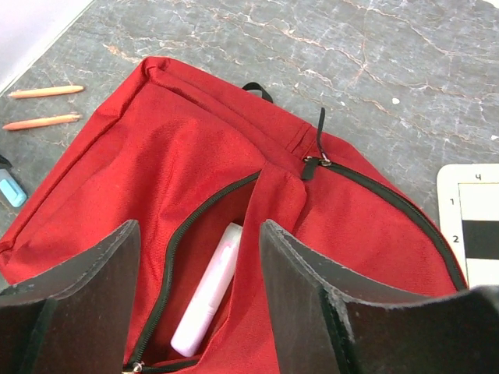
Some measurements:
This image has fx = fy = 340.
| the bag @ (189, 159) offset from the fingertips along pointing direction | 5 inches |
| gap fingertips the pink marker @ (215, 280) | 6 inches |
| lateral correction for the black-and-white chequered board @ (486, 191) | 11 inches to the right |
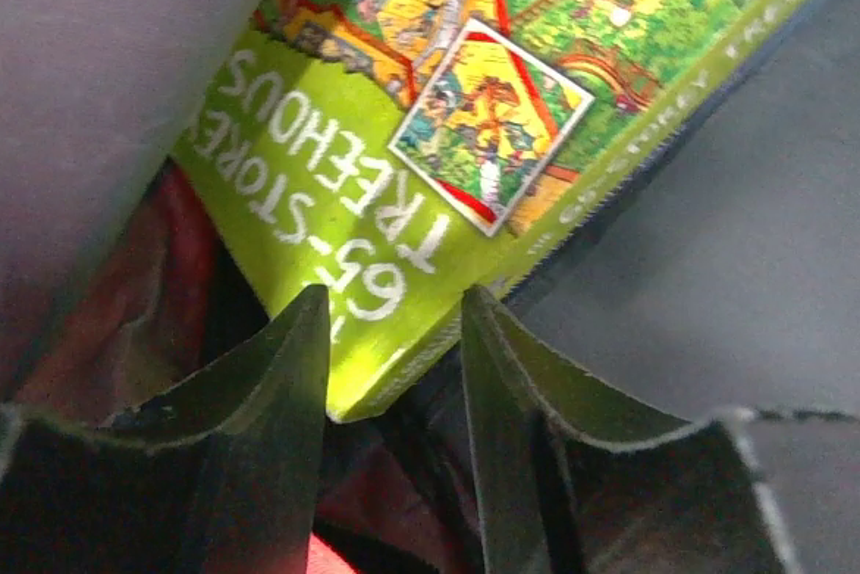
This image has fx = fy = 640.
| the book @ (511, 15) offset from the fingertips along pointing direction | 2 inches |
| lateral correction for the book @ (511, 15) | 1 inch to the right |
